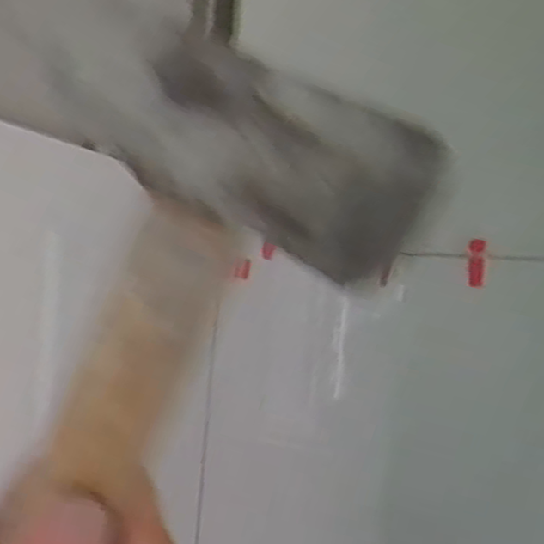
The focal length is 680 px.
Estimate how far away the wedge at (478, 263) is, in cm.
95.3
